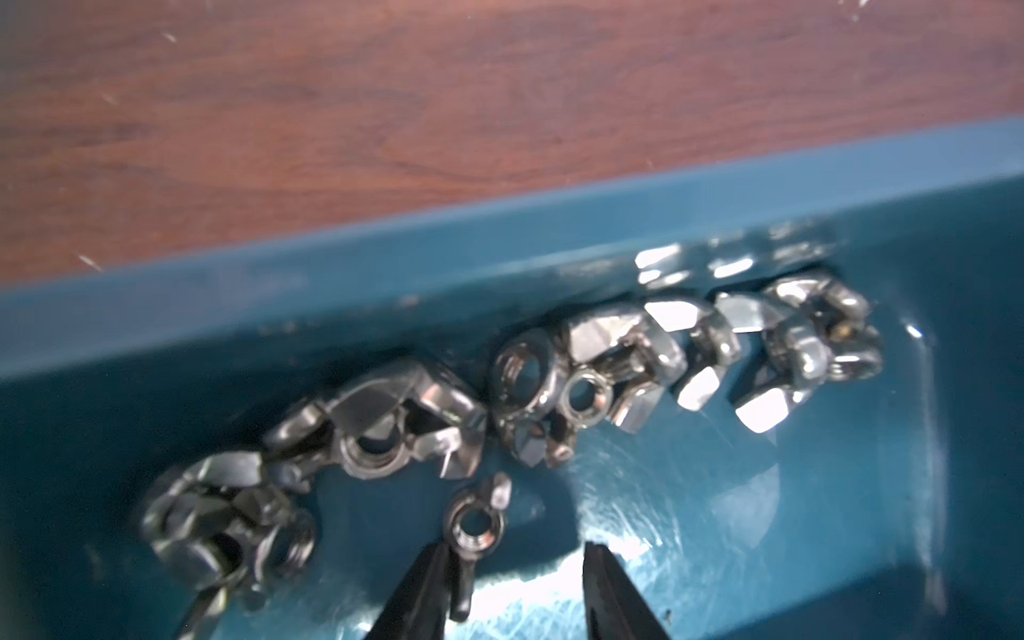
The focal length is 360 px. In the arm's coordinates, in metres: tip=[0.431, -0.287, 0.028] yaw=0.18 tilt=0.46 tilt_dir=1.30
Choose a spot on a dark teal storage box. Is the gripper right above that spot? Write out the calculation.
Dark teal storage box: at (844, 525)
Going straight down, the gripper lands at: (513, 552)
Error right in the image ≈ 0.109 m
Error up in the image ≈ -0.006 m, ignoring height (the point only appears above the landing spot because of the viewpoint)
Image right, in the arm's axes = (cos(yaw), sin(yaw)) = (cos(0.18), sin(0.18)) = (0.984, 0.179)
Image up, in the arm's axes = (-sin(yaw), cos(yaw)) = (-0.179, 0.984)
Move = error right × image right + error up × image up = 0.109 × (0.984, 0.179) + (-0.006) × (-0.179, 0.984) = (0.108, 0.014) m
New position = tip + move = (0.431, -0.287) + (0.108, 0.014) = (0.539, -0.273) m
Length of the move = √(0.108² + 0.014²) = 0.109 m
Lined up (within 0.02 m)? 0.109 ≥ 0.02, so no
